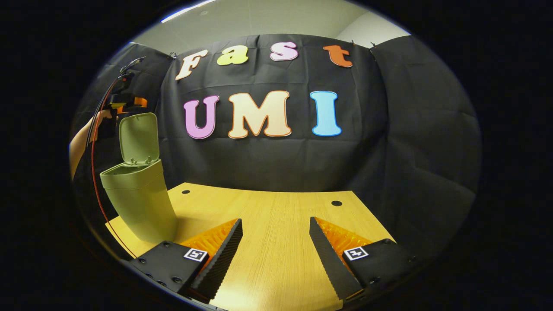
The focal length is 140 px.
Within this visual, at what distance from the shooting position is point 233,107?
715 millimetres

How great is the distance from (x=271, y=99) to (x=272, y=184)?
529 mm

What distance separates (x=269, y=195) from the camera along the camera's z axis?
712 mm

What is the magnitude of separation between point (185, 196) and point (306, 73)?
3.366 feet

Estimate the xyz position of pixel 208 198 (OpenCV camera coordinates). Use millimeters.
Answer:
(-321, 166, 644)

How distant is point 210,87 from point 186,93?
20.6cm

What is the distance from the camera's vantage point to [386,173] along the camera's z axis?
692 millimetres

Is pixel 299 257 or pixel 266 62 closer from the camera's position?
pixel 299 257

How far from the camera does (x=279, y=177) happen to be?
77.5cm

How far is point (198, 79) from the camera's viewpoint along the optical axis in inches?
27.30

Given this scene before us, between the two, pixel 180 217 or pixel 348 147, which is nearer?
pixel 180 217

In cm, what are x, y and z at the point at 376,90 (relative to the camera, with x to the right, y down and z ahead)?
(65.8, -56.1, 58.6)

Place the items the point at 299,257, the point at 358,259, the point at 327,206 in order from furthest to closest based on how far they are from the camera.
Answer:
the point at 327,206, the point at 299,257, the point at 358,259

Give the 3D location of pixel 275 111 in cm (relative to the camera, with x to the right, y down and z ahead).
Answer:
(1.3, -34.2, 69.3)

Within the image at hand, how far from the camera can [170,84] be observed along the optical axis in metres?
0.701

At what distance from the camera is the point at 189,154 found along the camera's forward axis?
0.811m

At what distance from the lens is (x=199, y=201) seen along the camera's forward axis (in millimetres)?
605

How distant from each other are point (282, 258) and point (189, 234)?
313 millimetres

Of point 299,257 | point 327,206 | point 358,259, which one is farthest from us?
point 327,206

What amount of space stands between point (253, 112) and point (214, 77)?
432 mm

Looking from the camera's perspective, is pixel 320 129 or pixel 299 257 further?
pixel 320 129

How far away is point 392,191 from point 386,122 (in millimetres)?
491

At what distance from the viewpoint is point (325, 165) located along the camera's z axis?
72.3 cm
